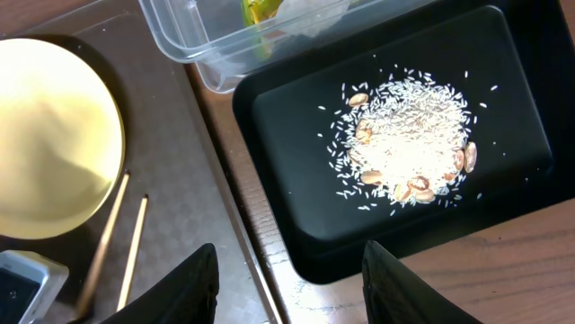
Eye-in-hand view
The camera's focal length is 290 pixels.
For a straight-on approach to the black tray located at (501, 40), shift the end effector 7.8 inches right and 2.4 inches up.
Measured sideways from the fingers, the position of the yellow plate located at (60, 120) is 8.7 inches left.
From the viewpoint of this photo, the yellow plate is 11.2 inches away.
